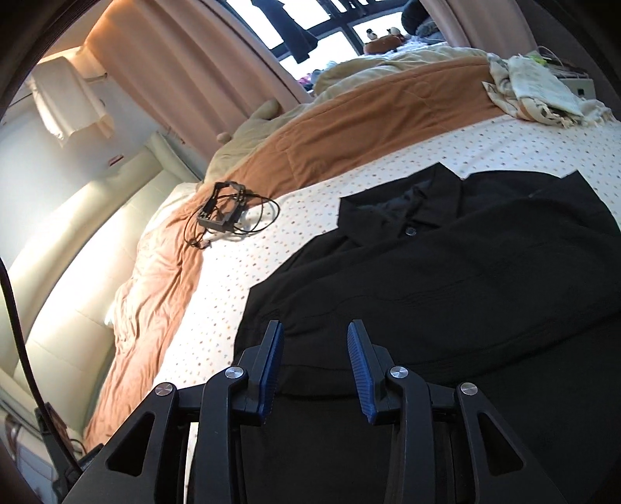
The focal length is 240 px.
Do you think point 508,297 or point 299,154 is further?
point 299,154

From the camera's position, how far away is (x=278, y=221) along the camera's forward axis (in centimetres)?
54.2

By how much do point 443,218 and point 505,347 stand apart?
0.170 metres

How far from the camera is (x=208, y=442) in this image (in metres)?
0.046

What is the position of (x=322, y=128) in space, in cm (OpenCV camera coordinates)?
(2.1, -35.4, 52.9)

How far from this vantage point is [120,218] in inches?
35.51

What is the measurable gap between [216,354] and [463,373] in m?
0.338

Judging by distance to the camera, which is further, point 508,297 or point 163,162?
point 163,162

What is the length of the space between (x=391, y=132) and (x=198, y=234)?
1.953 feet

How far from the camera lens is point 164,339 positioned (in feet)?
1.643

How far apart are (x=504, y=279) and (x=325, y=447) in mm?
209

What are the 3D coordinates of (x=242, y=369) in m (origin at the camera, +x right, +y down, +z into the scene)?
(-0.026, 0.037, 0.079)

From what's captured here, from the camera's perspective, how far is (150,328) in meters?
0.569

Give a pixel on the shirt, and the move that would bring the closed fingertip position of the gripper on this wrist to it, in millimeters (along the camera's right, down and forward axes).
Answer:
[446, 271], offset (126, -34, 76)

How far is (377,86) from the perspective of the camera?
0.462 meters

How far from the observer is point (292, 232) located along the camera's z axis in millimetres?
471

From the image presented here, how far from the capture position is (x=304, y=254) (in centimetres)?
35.4

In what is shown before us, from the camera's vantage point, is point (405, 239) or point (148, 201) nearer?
point (405, 239)
